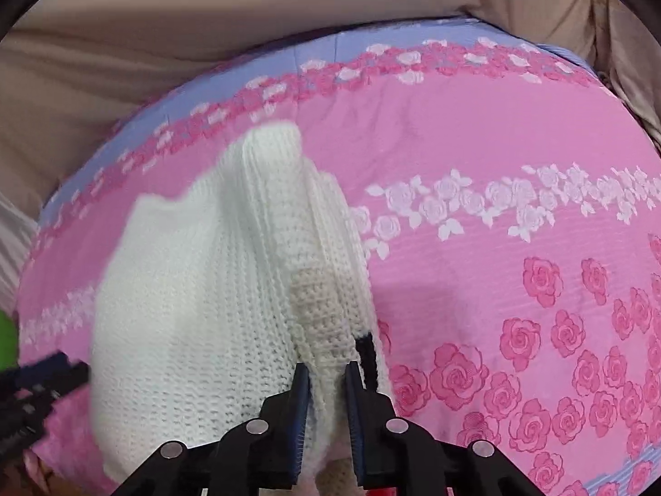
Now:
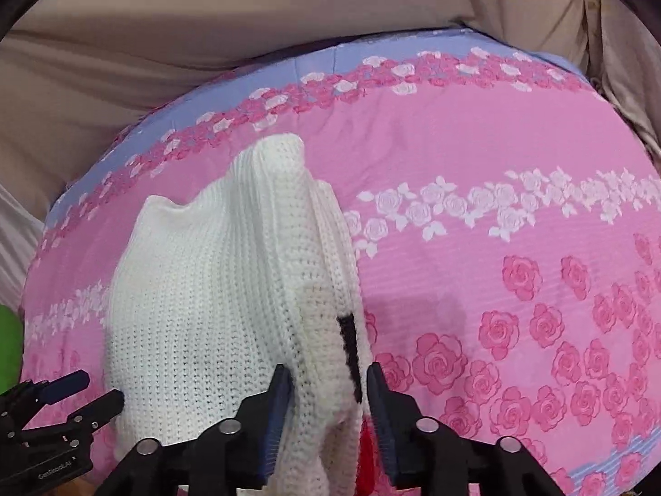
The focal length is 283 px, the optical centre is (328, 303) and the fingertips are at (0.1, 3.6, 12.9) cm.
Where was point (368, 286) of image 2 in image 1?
[380, 291]
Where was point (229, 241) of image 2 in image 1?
[223, 238]
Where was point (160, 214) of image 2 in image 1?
[152, 210]
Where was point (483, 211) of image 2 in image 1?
[501, 209]
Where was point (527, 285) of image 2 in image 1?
[548, 289]
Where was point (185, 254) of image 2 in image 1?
[177, 253]
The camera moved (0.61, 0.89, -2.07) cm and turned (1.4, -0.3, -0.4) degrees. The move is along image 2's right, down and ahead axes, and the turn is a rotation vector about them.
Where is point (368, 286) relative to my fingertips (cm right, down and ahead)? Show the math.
Match in image 1: (380, 291)
Lens distortion: small
Without the rotation = (380, 291) rotated by (-1.4, 0.3, 0.4) degrees = (382, 298)
Parallax in x = 382 − 368 = 14 px
Pixels from centre = 382 − 328 = 54 px
Depth = (focal length × move right − pixels from centre × move ahead) ÷ parallax = (283 × 0.61 − 54 × (-2.07)) ÷ 14 = (172.63 − (-111.78)) ÷ 14 = 284.41 ÷ 14 = 20.3 cm
Right of the camera = (x − centre x) × depth ÷ focal length = (368 − 328) × 20.3 ÷ 283 = 2.9 cm
Down from the camera = (y − centre y) × depth ÷ focal length = (286 − 303) × 20.3 ÷ 283 = -1.2 cm
From the fingertips = (right, down, depth) − fingertips = (2.9, -1.2, 20.3) − (0.1, 3.6, 12.9) = (2.8, -4.8, 7.4) cm
Would the fingertips close on that exact spot? no
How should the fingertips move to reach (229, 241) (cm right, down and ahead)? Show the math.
Match in image 1: (223, 238)
Lens distortion: small
Without the rotation = (223, 238) rotated by (-1.4, 0.3, 0.4) degrees = (226, 245)
Parallax in y = 245 − 241 = 4 px, too small to triangulate
Estimated depth ≈ 18.0 cm
Right of the camera ≈ -6.7 cm
Down from the camera ≈ -4.2 cm
From the fingertips = (right, down, depth) − fingertips = (-6.7, -4.2, 18.0) − (0.1, 3.6, 12.9) = (-6.8, -7.8, 5.1) cm
Would the fingertips close on that exact spot? no
